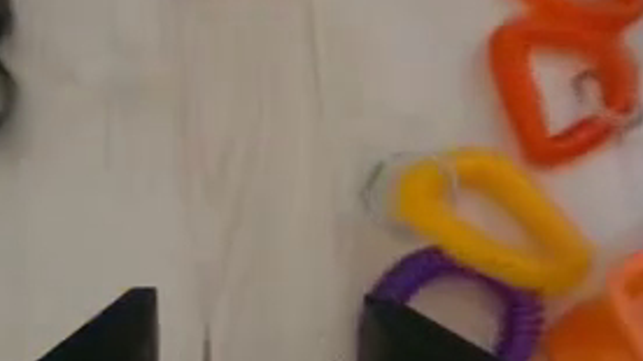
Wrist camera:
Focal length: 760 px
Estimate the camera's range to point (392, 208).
26.1 cm
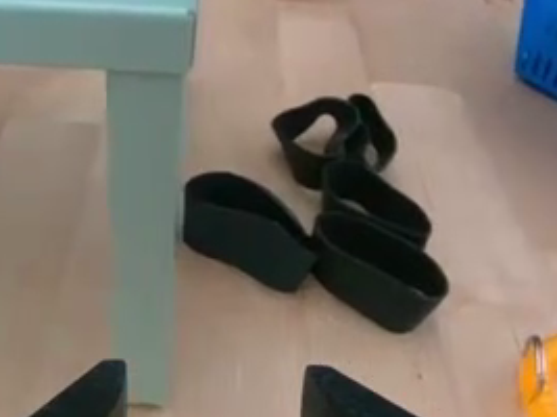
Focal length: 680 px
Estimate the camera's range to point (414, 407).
24.9 cm
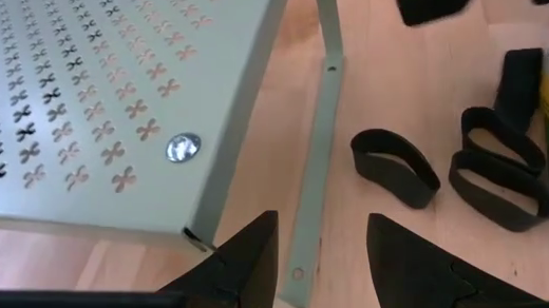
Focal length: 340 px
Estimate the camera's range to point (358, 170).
24.0 cm
